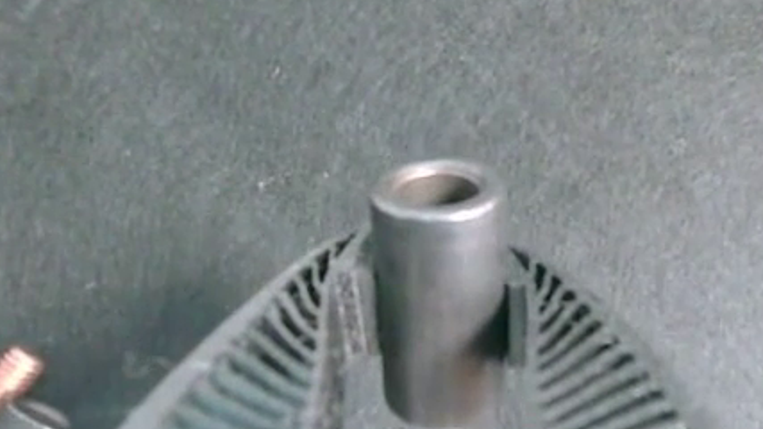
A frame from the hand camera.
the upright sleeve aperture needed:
1.9cm
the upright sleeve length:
4.1cm
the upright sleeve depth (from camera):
11.6cm
